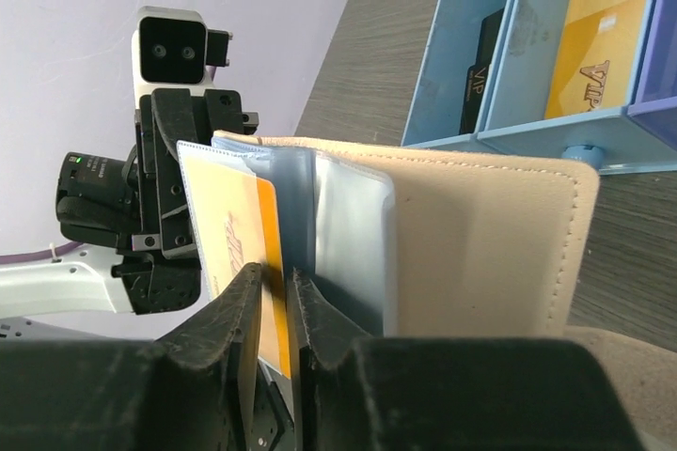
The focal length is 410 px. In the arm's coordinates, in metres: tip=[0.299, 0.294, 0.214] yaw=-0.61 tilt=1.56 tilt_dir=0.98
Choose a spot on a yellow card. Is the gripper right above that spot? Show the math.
Yellow card: pixel (236, 218)
Where the gripper would land: (582, 365)
Error right in the image ≈ 0.010 m, ignoring height (the point only appears left of the landing spot because of the viewpoint)
Error up in the image ≈ 0.010 m
Image right, in the arm's axes = (cos(yaw), sin(yaw)) = (cos(-0.61), sin(-0.61)) = (0.820, -0.573)
Image up, in the arm's axes = (-sin(yaw), cos(yaw)) = (0.573, 0.820)
Move = error right × image right + error up × image up = 0.010 × (0.820, -0.573) + 0.010 × (0.573, 0.820) = (0.014, 0.002) m
Goal = tip + move = (0.299, 0.294) + (0.014, 0.002) = (0.313, 0.296) m
Length of the move = √(0.014² + 0.002²) = 0.014 m
Lined up (within 0.02 m)? 0.014 < 0.02, so yes
